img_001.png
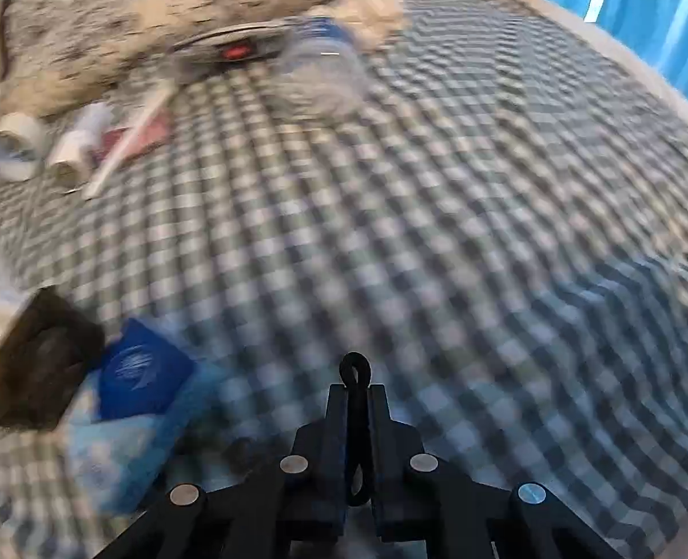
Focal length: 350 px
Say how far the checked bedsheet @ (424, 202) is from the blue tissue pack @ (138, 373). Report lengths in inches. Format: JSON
{"estimate_in": 5.9}
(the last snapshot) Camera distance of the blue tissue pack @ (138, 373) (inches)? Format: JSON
{"estimate_in": 4.5}
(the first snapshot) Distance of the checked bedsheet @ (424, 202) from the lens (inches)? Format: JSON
{"estimate_in": 6.7}
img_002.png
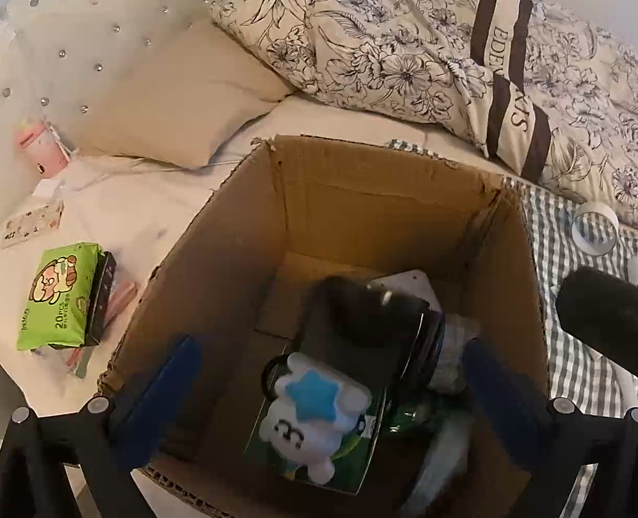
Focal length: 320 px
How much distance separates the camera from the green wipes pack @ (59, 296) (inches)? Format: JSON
{"estimate_in": 9.5}
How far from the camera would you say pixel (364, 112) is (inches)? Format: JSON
{"estimate_in": 23.0}
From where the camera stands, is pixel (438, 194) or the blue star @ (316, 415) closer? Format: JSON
{"estimate": "blue star @ (316, 415)"}
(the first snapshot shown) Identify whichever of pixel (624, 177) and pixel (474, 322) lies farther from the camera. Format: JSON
{"estimate": "pixel (624, 177)"}
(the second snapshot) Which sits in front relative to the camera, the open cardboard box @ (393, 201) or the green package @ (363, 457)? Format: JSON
{"estimate": "green package"}
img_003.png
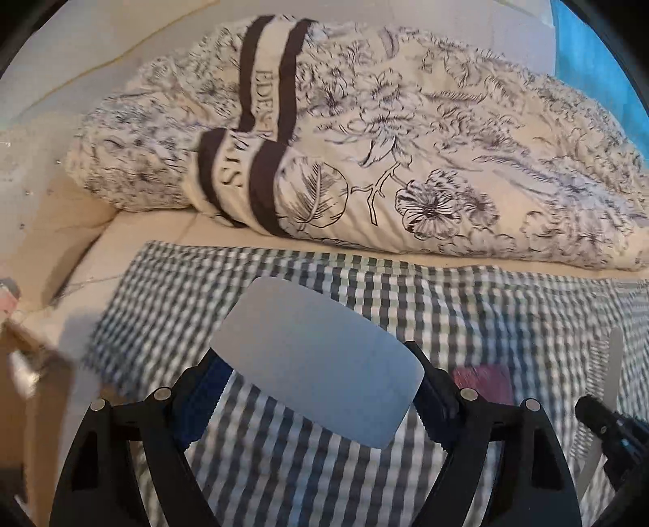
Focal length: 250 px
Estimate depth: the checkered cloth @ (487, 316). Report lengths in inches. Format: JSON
{"estimate_in": 8.4}
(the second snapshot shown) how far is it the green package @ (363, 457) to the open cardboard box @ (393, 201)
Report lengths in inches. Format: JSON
{"estimate_in": 8.0}
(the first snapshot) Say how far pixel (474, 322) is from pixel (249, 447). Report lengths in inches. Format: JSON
{"estimate_in": 4.0}
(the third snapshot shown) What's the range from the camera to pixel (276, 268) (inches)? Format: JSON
{"estimate_in": 11.5}
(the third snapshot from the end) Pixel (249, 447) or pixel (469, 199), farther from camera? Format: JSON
{"estimate": "pixel (469, 199)"}
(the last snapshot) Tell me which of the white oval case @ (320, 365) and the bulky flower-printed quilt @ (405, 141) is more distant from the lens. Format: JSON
{"estimate": "bulky flower-printed quilt"}
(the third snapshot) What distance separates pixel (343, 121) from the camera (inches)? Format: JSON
{"estimate_in": 13.8}
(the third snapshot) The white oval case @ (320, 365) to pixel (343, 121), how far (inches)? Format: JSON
{"estimate_in": 15.9}
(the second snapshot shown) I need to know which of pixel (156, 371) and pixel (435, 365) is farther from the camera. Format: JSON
{"estimate": "pixel (435, 365)"}
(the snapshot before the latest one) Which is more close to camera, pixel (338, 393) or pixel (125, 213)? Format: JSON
{"estimate": "pixel (338, 393)"}
